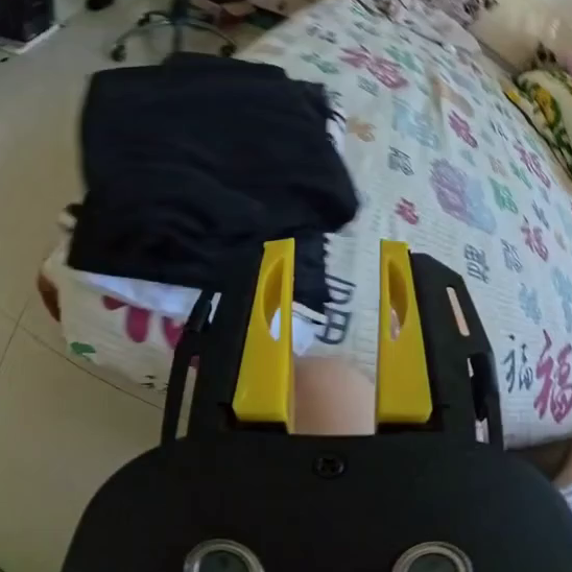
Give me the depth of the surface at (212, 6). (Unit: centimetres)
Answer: 125.7 cm
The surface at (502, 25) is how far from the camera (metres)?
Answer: 0.918 m
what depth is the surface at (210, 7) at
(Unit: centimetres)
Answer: 126.3 cm
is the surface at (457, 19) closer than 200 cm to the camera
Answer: yes
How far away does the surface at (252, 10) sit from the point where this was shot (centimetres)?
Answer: 134.4 cm
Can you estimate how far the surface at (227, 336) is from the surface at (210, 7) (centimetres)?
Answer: 212.2 cm
